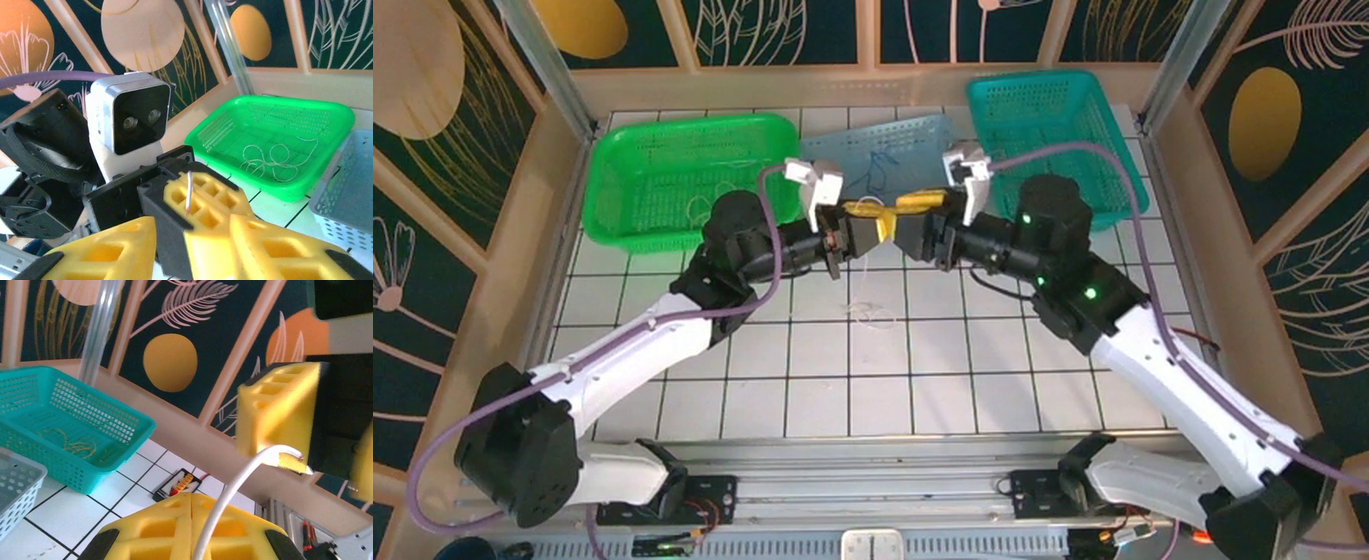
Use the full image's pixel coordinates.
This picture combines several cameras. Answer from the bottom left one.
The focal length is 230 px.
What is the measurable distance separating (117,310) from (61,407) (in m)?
0.340

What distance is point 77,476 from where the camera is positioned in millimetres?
416

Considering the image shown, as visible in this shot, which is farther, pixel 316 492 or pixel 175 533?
pixel 316 492

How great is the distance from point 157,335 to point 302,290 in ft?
1.300

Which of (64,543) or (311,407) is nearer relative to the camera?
(311,407)

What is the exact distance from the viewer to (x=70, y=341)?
675 mm

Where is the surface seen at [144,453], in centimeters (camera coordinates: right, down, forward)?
(-11.5, 9.0, 64.7)

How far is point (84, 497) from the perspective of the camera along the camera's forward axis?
44.8cm

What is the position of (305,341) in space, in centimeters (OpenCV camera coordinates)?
(30.1, -20.1, 57.6)

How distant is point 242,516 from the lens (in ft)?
0.235

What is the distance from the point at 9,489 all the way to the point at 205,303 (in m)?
0.607

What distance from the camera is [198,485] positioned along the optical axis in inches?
23.61

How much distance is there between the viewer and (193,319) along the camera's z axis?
64.7 centimetres

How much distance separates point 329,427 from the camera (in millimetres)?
132

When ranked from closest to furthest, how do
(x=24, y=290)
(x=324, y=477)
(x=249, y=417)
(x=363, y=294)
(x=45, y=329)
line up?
(x=249, y=417) → (x=363, y=294) → (x=24, y=290) → (x=45, y=329) → (x=324, y=477)

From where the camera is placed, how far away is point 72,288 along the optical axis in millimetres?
592

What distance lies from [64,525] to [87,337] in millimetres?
566
